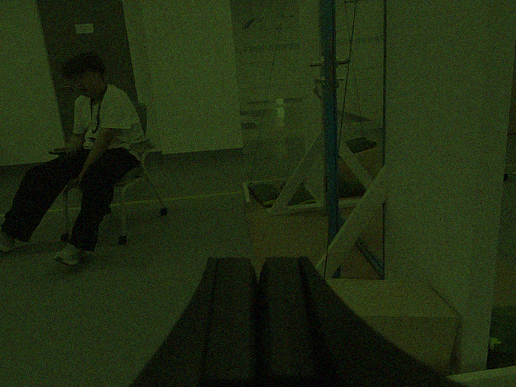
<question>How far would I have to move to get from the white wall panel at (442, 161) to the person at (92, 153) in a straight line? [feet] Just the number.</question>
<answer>6.7</answer>
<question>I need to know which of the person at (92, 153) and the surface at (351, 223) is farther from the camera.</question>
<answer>person at (92, 153)</answer>
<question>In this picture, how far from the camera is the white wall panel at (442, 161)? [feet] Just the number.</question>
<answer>4.1</answer>
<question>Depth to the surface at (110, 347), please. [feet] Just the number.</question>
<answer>5.4</answer>
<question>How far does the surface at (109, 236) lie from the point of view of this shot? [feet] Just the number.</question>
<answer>9.3</answer>
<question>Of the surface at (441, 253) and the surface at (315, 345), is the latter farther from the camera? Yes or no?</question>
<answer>No</answer>
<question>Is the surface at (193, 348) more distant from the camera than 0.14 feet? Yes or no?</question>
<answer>Yes</answer>
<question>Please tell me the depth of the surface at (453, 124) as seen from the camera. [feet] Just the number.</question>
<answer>3.8</answer>
